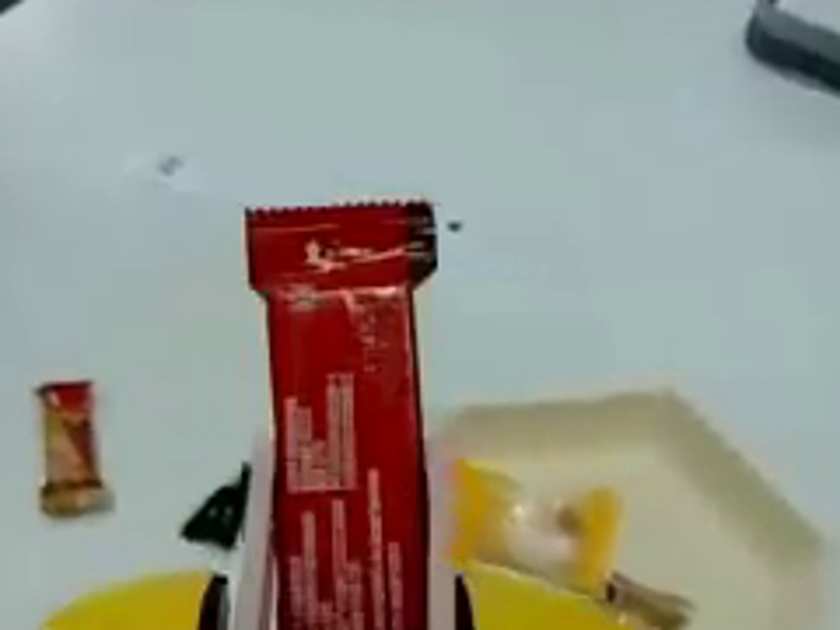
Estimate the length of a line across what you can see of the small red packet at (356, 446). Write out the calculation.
Real size ≈ 2.5 cm
Edge pixels: (274, 446), (421, 446)
Size in the image = 421 - 274 = 147 px
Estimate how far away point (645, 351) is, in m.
0.379
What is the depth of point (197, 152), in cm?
58.0
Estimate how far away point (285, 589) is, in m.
0.114
